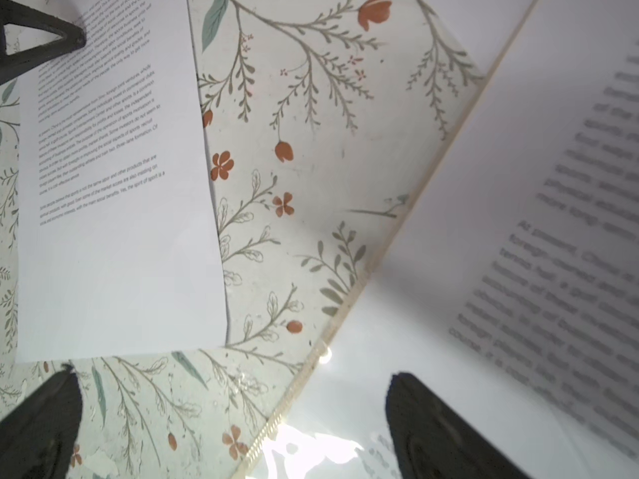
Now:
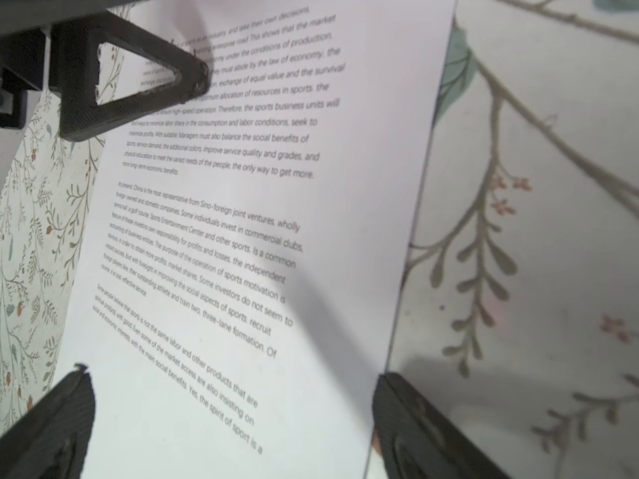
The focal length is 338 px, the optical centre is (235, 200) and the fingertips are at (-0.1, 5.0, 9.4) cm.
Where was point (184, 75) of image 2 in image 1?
[68, 34]
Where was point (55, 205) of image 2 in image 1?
out of view
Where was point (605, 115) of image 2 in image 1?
[268, 1]
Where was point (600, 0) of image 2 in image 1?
out of view
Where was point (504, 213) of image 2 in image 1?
[248, 51]
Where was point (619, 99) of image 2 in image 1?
out of view
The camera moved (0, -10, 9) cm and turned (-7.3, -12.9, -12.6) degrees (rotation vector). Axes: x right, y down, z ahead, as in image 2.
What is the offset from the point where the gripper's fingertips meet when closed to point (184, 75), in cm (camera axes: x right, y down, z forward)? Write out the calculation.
Match in image 1: (68, 34)
Lens distortion: small, but non-square pixels can throw off triangulation
Depth by eye ≈ 16.9 cm
Right of the camera ≈ -2.5 cm
Down from the camera ≈ -5.9 cm
Offset = (right, down, depth) - fingertips = (-2.5, -5.9, 16.9) - (-0.1, 5.0, 9.4) = (-2.4, -10.9, 7.5) cm
Would the fingertips close on that exact spot? no
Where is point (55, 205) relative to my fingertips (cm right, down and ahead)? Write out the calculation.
Match in image 1: out of view, so can't triangulate
Depth by eye ≈ 29.0 cm
Right of the camera = (x - centre x) * depth / focal length = (55 - 235) * 29.0 / 338 = -15.4 cm
Down from the camera = (y - centre y) * depth / focal length = (205 - 200) * 29.0 / 338 = 0.4 cm
Offset = (right, down, depth) - fingertips = (-15.4, 0.4, 29.0) - (-0.1, 5.0, 9.4) = (-15.3, -4.6, 19.6) cm
Would the fingertips close on that exact spot? no
